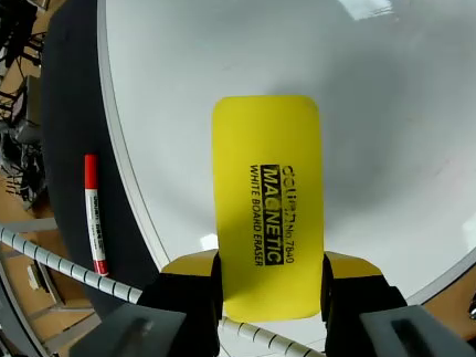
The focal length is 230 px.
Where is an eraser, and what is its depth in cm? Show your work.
Position in the image: (266, 158)
Opposite edges: (215, 210), (322, 206)
Size in pixels = √((322 - 215)² + (210 - 206)²) = 107 px
Physical size ≈ 4.4 cm
Depth = focal length · physical size / size in pixels = 230 · 4.4 / 107 = 9.5 cm
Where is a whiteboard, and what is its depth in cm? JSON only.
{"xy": [355, 48], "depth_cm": 18.1}
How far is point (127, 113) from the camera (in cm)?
19.7
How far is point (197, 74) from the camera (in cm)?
19.2
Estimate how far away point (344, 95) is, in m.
0.178
